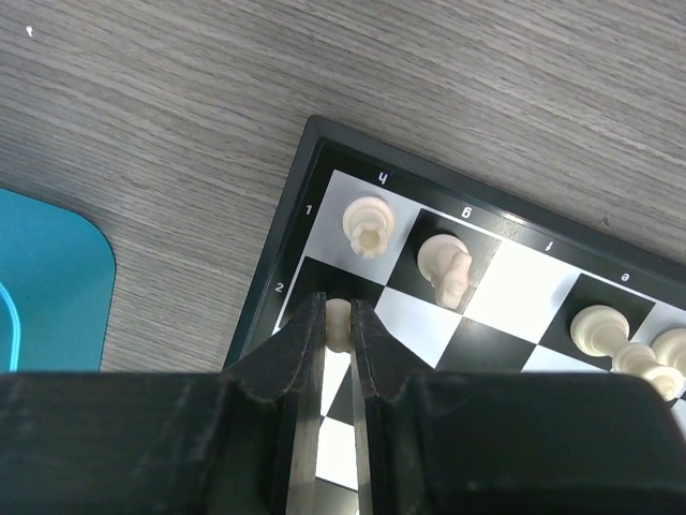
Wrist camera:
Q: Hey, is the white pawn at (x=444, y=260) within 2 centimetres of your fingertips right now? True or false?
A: false
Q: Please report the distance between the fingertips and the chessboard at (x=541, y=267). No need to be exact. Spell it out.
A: seven centimetres
